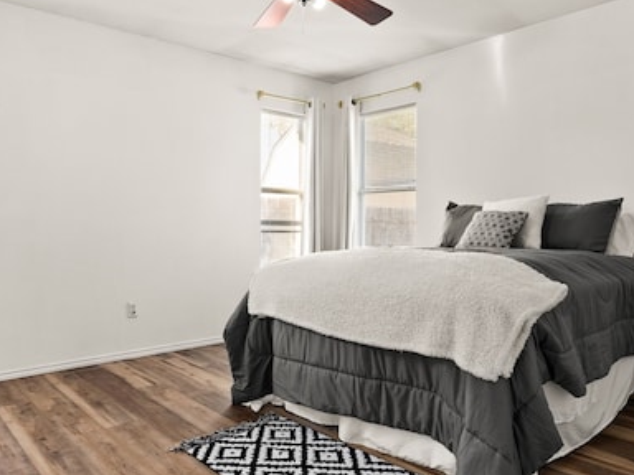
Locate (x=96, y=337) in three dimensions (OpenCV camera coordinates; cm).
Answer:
(-161, 73, 396)

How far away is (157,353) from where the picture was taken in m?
4.23

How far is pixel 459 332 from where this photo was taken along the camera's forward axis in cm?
199

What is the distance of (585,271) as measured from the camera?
252 centimetres

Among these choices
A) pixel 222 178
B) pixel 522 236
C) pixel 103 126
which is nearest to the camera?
pixel 522 236

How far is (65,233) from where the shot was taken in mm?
3818

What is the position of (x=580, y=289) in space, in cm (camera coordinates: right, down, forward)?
(112, 22, 233)

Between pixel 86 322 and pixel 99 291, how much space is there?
0.24m

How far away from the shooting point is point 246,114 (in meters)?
4.85

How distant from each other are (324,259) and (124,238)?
6.71 feet

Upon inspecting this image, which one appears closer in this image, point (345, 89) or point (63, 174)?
point (63, 174)

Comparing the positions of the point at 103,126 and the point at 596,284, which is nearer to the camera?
the point at 596,284

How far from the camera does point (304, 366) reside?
266 cm

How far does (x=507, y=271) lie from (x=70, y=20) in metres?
3.43

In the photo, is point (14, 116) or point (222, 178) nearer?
point (14, 116)

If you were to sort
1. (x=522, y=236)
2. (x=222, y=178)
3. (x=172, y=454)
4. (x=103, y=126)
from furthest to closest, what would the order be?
(x=222, y=178) > (x=103, y=126) > (x=522, y=236) > (x=172, y=454)

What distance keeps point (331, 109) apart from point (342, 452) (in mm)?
3910

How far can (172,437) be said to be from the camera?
8.40 ft

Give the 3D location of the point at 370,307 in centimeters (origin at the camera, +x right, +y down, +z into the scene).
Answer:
(23, 30, 233)

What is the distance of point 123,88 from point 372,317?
2859 mm

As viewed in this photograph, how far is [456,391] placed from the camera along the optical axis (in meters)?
2.04

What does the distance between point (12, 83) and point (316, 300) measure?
2599 millimetres

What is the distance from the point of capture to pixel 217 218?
466 cm
